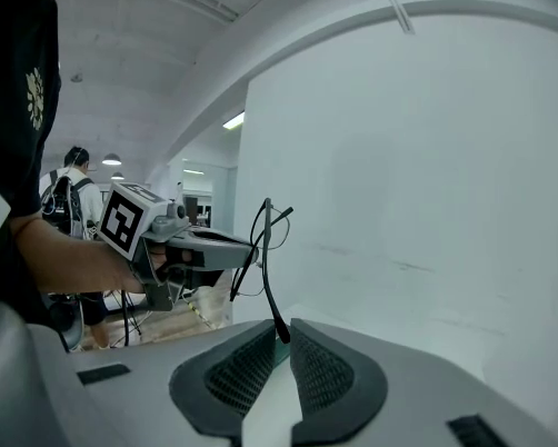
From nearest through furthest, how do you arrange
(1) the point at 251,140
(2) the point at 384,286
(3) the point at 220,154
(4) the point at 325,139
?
(2) the point at 384,286 → (4) the point at 325,139 → (1) the point at 251,140 → (3) the point at 220,154

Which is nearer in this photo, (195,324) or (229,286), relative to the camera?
(195,324)

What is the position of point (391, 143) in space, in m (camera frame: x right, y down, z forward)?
(0.389, -0.284, 0.494)

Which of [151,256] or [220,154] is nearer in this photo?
[151,256]

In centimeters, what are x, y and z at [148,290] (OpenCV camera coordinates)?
(-17.0, 8.4, 17.6)

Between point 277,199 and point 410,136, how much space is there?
63.8cm

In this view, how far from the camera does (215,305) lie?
1.932 metres

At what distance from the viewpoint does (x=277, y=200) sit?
864mm

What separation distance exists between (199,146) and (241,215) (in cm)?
433.7

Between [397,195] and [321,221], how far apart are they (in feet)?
1.009

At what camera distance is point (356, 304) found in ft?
1.875

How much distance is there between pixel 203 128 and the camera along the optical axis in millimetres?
1958

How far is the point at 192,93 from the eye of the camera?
1.910 m

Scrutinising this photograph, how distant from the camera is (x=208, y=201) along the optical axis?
5.145m

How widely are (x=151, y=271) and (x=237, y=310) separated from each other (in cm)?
117.8

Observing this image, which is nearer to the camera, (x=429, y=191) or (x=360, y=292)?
(x=429, y=191)

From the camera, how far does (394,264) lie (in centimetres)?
48.9

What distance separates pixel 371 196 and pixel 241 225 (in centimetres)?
79.1

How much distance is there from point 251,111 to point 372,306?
1.296 metres

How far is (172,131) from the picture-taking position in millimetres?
2569

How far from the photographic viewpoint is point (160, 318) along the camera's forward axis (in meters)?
1.503

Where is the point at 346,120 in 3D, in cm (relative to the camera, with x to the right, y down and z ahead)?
(27.0, -42.4, 60.6)

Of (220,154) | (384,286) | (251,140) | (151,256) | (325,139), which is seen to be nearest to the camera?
(151,256)
